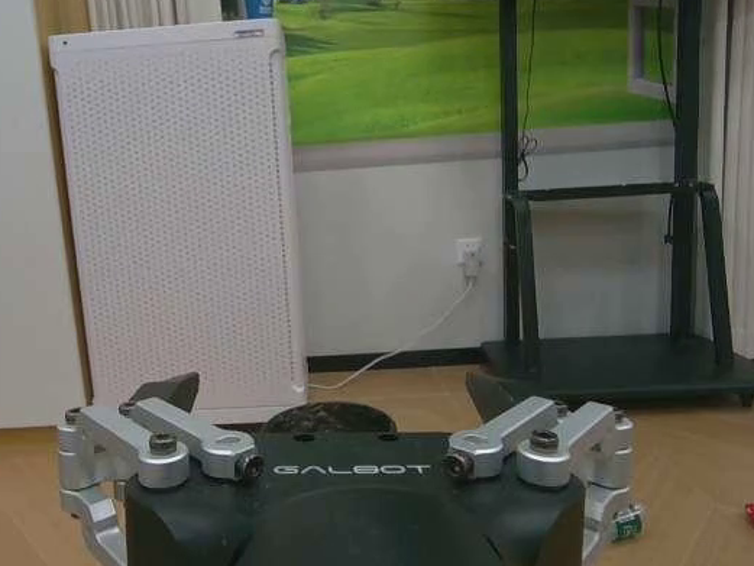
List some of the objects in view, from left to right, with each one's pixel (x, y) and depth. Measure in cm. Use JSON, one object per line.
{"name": "white perforated cabinet", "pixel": [177, 145], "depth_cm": 137.1}
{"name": "white power plug", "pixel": [469, 251], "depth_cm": 185.5}

